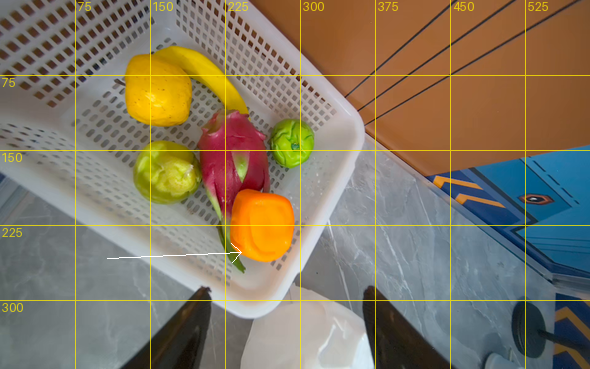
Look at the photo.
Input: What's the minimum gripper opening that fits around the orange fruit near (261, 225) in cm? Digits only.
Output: 6.7
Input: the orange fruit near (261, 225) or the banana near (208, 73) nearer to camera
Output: orange fruit
